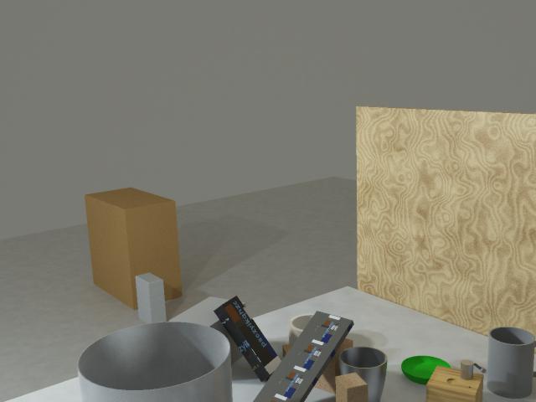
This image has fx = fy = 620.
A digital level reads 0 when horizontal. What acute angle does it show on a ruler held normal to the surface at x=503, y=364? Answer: 0 deg
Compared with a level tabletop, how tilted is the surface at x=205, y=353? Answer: 89 deg
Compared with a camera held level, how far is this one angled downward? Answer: 13 deg
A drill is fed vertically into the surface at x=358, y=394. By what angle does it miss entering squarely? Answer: 90 deg
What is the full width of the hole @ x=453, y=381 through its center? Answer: 0.8 inches
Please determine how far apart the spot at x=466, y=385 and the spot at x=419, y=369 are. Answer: 5.8 inches
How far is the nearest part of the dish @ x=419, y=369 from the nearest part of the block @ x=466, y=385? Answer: 0.4 inches
